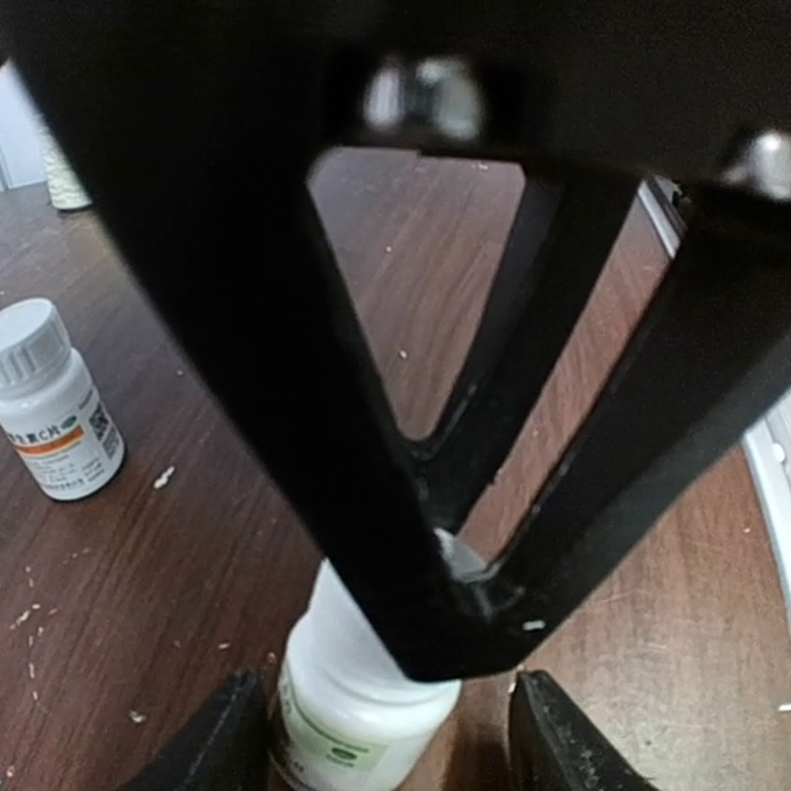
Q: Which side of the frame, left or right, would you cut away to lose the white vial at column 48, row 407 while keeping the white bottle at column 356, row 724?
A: Left
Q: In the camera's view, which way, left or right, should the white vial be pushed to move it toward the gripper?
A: Right
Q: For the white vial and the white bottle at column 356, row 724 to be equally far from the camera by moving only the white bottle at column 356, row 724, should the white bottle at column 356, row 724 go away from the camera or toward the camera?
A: Away from the camera
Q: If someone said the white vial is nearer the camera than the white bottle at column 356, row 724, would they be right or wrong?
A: Wrong
